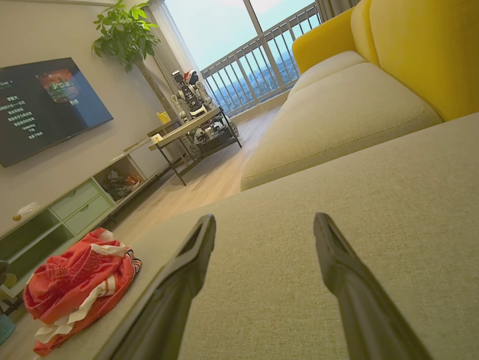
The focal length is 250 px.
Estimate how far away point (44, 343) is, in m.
0.389
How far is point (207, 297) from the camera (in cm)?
30.8
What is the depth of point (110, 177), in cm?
266.5
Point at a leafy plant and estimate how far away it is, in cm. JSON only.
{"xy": [125, 30], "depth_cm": 299.1}
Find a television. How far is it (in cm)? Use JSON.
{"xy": [26, 107], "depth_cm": 210.9}
